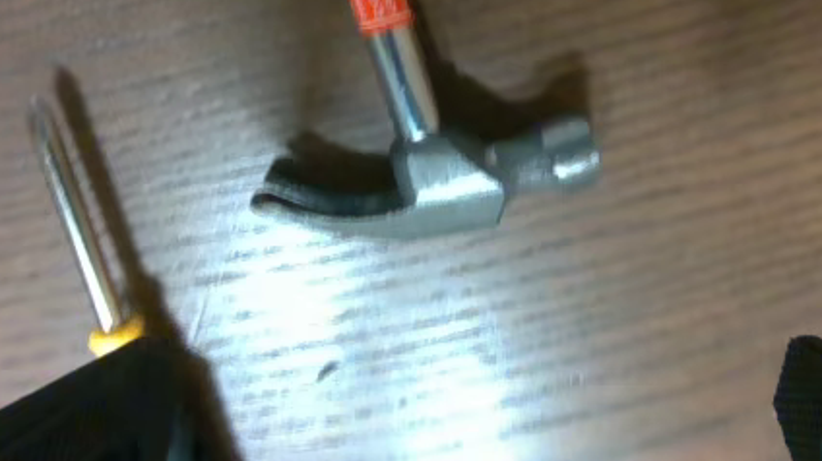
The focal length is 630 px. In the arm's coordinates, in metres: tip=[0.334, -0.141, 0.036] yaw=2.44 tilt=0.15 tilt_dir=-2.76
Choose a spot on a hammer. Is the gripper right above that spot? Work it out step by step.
Hammer: at (460, 173)
Going straight down, the gripper lands at: (458, 251)
Gap right in the picture ≈ 0.000 m
Gap up in the picture ≈ 0.023 m
Picture right, in the arm's axes = (cos(yaw), sin(yaw)) = (cos(2.44), sin(2.44)) = (-0.764, 0.645)
Picture up, in the arm's axes = (-sin(yaw), cos(yaw)) = (-0.645, -0.764)
Move = gap right × picture right + gap up × picture up = 0.000 × (-0.764, 0.645) + 0.023 × (-0.645, -0.764) = (-0.015, -0.018) m
Goal = tip + move = (0.334, -0.141) + (-0.015, -0.018) = (0.319, -0.159) m
Length of the move = √((-0.015)² + (-0.018)²) = 0.023 m
Lined up (within 0.02 m)? 0.023 ≥ 0.02, so no
